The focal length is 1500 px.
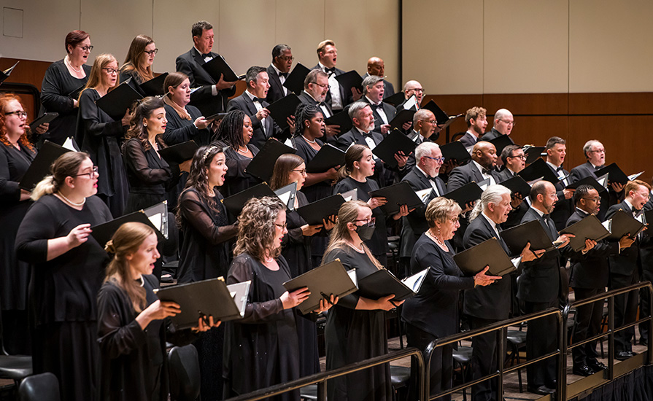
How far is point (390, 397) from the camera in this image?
734cm

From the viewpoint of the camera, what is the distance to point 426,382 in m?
7.05

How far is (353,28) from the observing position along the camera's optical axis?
20.0m

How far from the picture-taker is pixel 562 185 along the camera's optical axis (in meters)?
13.1

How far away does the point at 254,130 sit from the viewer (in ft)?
35.1

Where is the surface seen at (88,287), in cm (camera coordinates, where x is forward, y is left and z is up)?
(570, 90, -33)

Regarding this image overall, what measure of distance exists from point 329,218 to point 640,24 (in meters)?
12.0

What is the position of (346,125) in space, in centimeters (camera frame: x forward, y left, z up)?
(1127, -15, 57)

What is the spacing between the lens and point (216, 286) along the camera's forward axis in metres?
5.22

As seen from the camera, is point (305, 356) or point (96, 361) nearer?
point (96, 361)

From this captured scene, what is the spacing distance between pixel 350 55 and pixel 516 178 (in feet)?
31.2

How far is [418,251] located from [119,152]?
1837 mm

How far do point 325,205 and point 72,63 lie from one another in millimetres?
2578

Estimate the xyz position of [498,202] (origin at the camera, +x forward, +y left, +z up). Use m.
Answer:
(9.16, -1.05, -0.01)

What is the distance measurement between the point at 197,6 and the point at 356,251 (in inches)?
348

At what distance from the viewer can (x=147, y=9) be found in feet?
48.3

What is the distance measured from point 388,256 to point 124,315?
699cm

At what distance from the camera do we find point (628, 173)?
63.8 ft

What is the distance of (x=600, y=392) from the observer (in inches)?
432

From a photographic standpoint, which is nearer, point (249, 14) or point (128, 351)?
point (128, 351)

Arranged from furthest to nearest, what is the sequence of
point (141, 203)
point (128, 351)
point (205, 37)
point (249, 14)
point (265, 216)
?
1. point (249, 14)
2. point (205, 37)
3. point (141, 203)
4. point (265, 216)
5. point (128, 351)

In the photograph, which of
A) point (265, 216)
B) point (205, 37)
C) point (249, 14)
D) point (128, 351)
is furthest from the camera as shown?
point (249, 14)

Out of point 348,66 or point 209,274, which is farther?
point 348,66
